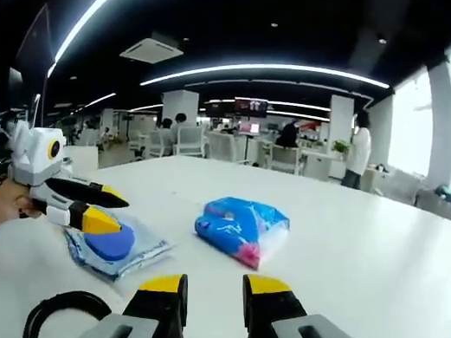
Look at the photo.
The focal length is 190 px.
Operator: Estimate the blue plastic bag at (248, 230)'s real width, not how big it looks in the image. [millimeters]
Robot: 91 mm, roughly.
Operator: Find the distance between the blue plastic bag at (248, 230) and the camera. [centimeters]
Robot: 26.3 cm, roughly.
